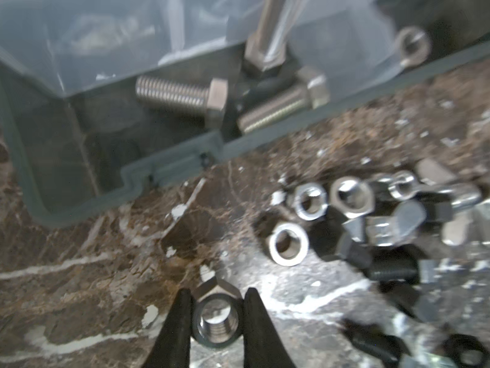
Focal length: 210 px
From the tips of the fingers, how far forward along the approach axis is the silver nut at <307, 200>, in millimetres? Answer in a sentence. The silver nut at <307, 200> lies ahead of the gripper tips, along the gripper axis, by 55 millimetres.
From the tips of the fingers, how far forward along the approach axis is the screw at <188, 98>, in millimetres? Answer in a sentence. The screw at <188, 98> lies ahead of the gripper tips, along the gripper axis, by 55 millimetres.
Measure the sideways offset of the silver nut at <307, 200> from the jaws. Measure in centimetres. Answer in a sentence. The arm's lateral step to align the jaws with the silver nut at <307, 200> is 6.1 centimetres right.
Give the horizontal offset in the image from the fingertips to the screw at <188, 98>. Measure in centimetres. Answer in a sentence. For the fingers to line up with the screw at <188, 98>, the hand should shift 1.3 centimetres left.
